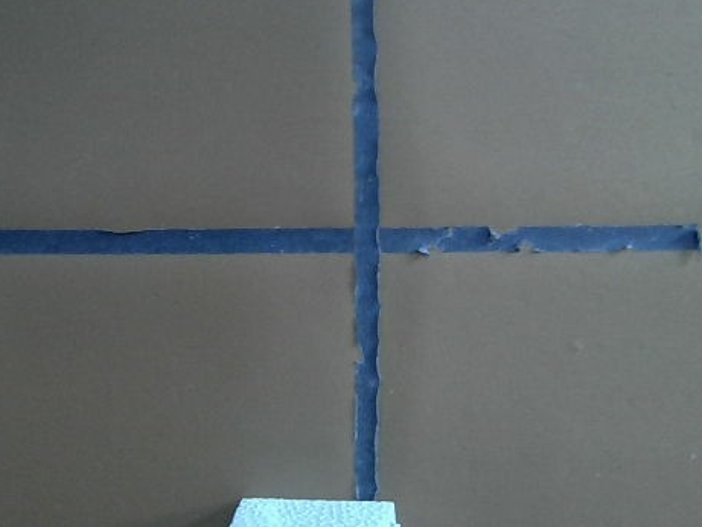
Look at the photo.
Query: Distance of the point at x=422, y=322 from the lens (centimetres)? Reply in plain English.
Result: The point at x=422, y=322 is at a depth of 27.3 cm.
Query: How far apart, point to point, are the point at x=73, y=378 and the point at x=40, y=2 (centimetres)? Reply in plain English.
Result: The Euclidean distance from the point at x=73, y=378 to the point at x=40, y=2 measures 15.0 cm.
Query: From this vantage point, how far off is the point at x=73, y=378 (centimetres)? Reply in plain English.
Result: The image puts the point at x=73, y=378 at a depth of 27.4 cm.
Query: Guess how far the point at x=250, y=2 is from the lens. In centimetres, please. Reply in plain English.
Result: The camera sees the point at x=250, y=2 at a depth of 27.2 cm.
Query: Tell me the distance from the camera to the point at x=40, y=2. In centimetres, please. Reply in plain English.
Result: The point at x=40, y=2 appears at a camera distance of 27.2 cm.
